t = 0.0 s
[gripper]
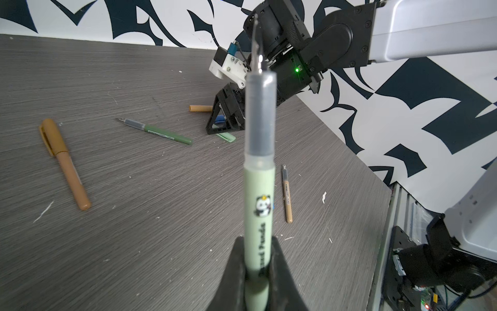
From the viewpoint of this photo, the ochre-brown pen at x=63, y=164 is 21.7 centimeters away.
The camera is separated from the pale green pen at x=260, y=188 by 6.0 centimeters.
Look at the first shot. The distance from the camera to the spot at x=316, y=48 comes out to 21.0 centimeters.
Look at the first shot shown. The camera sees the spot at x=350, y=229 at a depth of 38.0 centimeters.
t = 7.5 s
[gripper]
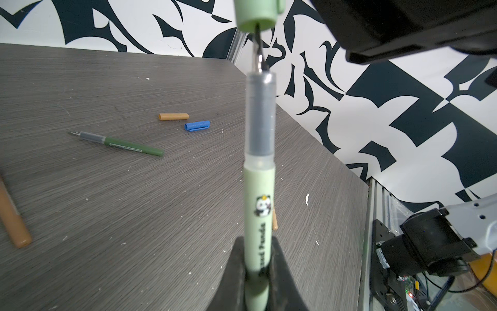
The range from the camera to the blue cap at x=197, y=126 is 37.3 centimeters.
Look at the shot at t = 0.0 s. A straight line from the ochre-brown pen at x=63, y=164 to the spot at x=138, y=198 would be 9.3 centimeters long.
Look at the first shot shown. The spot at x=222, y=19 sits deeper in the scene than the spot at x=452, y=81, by 13.5 centimeters.
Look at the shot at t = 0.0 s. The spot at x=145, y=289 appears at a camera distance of 19.1 centimeters.
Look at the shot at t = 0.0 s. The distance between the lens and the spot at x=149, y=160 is 27.6 centimeters.
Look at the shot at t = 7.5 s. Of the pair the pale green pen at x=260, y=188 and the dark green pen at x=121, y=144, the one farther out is the dark green pen.
